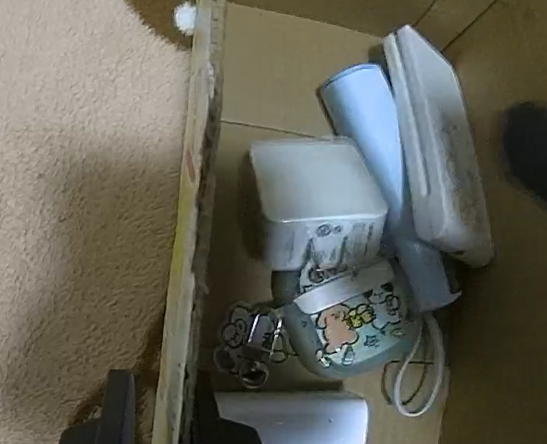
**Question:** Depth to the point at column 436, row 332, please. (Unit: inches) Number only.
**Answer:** 8.5

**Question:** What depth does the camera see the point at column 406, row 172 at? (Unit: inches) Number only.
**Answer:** 7.8

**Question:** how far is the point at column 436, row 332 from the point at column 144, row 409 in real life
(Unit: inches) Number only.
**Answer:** 5.4

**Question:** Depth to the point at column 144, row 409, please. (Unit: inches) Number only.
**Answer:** 6.6

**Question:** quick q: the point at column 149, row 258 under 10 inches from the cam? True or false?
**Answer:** true

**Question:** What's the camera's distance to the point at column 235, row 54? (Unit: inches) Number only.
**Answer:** 8.6

